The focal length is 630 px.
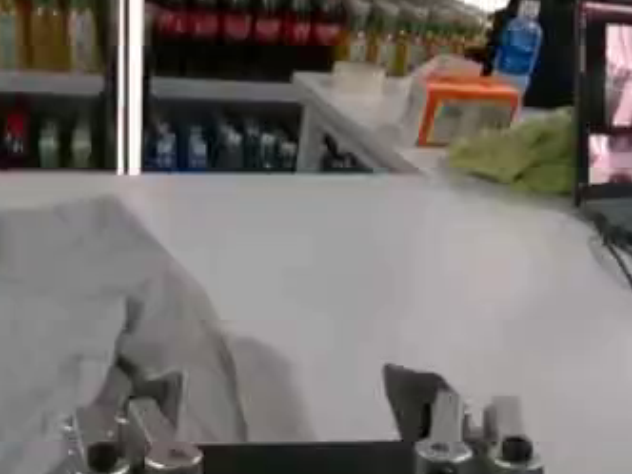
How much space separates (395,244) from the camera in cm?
60.9

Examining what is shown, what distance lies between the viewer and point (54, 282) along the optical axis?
0.45 meters

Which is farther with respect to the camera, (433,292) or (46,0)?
(46,0)

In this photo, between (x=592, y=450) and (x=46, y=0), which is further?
(x=46, y=0)

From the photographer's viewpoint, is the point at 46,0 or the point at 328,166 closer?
the point at 46,0

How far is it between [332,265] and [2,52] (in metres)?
1.03

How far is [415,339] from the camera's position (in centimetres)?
46.6

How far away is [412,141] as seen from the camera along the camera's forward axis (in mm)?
951

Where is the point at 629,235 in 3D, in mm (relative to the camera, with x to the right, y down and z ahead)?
(336, -1, 700)

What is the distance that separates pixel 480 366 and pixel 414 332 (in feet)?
0.18

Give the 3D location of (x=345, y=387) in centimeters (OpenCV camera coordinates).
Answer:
(1.8, 9.6, 40.1)

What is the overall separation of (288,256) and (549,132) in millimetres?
444

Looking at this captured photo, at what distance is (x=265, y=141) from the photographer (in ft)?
4.98

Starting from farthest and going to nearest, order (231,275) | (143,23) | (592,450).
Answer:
(143,23)
(231,275)
(592,450)

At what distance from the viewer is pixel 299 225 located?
617 mm

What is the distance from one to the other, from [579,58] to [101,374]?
2.143 feet

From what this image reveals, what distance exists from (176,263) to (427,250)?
24.3cm

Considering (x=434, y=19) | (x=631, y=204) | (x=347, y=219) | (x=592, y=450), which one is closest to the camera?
(x=592, y=450)

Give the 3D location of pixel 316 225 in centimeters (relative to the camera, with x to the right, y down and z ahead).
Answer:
(0.0, -1.1, 62.3)

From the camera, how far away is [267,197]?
0.67m

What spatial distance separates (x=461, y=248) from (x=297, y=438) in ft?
1.07

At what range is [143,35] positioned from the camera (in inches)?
49.17

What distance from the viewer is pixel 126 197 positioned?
615mm
